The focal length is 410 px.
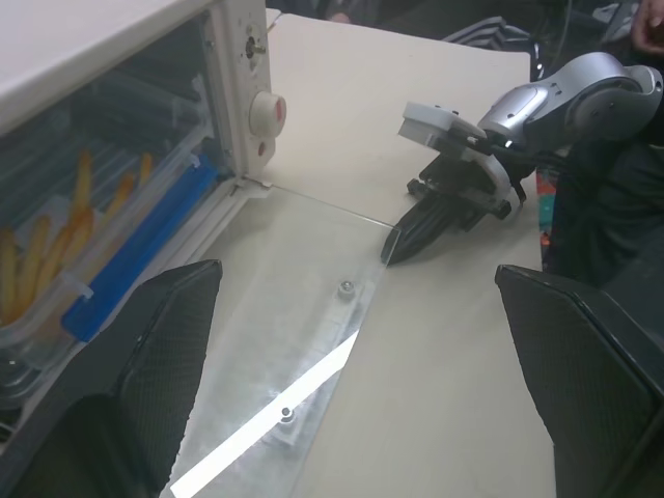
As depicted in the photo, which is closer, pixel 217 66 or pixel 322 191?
pixel 217 66

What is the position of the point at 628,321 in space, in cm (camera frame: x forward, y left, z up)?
(6.7, -4.9, -1.2)

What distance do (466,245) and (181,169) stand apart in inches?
9.42

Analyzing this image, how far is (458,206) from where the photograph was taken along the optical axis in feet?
1.156

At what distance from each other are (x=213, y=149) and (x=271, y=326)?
14.8 cm

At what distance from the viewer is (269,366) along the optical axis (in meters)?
0.277

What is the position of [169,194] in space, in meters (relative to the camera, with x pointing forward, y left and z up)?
(0.304, 0.121, 0.042)

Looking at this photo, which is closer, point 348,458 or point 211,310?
point 211,310

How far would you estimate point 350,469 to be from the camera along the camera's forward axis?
0.774ft

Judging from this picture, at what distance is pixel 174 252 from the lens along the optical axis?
292 millimetres

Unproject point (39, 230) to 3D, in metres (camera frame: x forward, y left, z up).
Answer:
(0.243, 0.176, 0.012)

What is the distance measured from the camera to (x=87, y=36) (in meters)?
0.176

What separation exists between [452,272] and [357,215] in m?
0.099

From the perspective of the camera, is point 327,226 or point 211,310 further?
point 327,226

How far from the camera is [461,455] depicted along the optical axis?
9.49 inches

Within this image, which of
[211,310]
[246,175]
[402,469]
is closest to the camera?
[211,310]

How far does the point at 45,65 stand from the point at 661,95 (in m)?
0.401

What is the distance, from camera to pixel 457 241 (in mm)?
350

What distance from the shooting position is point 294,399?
0.262 m

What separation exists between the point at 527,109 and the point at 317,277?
21.3cm

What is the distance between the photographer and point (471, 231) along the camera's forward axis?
14.05 inches

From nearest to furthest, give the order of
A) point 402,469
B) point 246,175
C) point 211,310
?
point 211,310 < point 402,469 < point 246,175
